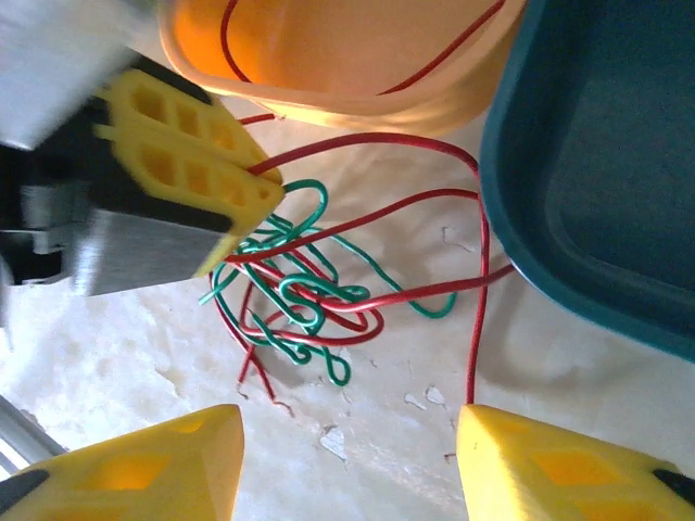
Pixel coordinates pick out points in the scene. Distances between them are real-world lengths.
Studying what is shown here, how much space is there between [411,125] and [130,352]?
222 millimetres

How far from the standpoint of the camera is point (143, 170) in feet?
0.335

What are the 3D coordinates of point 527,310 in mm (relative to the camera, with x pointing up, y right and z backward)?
(-19, 76, -180)

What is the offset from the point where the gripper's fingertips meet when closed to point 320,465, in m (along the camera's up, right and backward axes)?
(-0.064, -0.014, -0.118)

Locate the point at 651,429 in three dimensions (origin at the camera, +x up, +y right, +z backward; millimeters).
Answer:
(-62, 114, -159)

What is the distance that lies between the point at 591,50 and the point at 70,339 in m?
0.348

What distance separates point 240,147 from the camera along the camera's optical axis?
13.6 cm

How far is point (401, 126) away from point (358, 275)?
7.4 centimetres

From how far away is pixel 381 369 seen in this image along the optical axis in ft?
0.668

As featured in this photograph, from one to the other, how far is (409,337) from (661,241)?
0.350ft

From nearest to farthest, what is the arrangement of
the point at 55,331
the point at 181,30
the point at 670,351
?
the point at 670,351, the point at 181,30, the point at 55,331

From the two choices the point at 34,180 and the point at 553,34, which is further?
the point at 553,34

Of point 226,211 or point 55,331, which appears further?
point 55,331

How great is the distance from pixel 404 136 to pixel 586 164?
75 millimetres

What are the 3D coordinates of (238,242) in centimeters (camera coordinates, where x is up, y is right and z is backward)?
(0.7, -3.2, -12.5)

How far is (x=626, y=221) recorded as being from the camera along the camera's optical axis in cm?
16.4

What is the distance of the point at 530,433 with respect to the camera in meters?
0.076

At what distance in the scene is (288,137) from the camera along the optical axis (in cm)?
23.7

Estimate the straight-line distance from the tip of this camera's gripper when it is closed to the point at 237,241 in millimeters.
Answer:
61

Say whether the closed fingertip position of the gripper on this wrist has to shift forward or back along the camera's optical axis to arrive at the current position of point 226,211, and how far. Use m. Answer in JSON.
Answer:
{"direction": "forward", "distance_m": 0.027}

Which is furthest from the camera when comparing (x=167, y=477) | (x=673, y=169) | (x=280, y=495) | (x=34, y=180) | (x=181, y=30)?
(x=280, y=495)

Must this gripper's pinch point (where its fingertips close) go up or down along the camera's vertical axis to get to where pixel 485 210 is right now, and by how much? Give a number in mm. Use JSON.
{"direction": "up", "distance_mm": 52}

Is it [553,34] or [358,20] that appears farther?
[358,20]

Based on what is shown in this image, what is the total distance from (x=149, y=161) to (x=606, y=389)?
179 millimetres

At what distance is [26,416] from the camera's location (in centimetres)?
30.9

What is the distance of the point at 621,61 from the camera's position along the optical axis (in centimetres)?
16.9

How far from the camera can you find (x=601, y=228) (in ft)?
0.550
